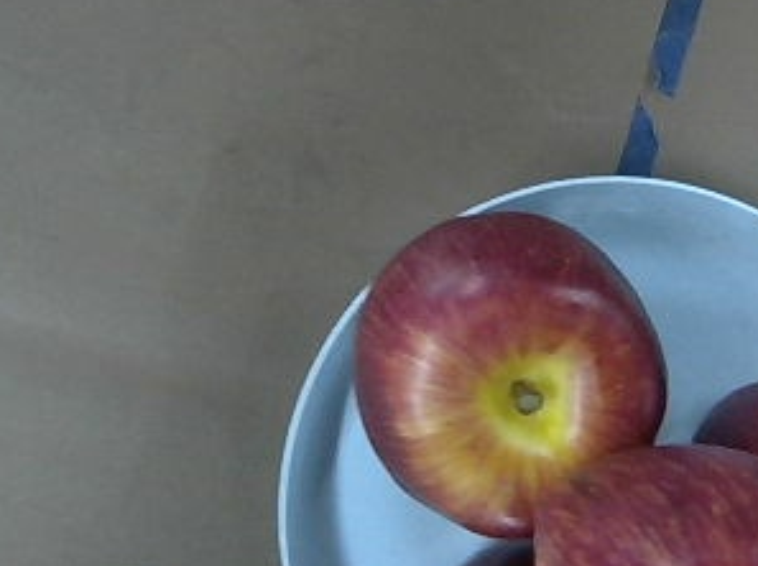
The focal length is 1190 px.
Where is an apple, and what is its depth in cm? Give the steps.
Pixel: (509, 363)
Opposite edges: (380, 456), (619, 273)
Span in the image = sqrt((619 - 380)**2 + (456 - 273)**2) = 301 px
Actual span ~ 7.0 cm
Depth = focal length * actual span / span in the image = 1190 * 7.0 / 301 = 27.7 cm
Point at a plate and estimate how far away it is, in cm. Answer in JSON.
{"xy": [746, 299], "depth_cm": 33.5}
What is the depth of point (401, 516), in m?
0.330
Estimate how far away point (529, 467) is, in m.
0.270
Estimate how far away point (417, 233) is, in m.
0.337
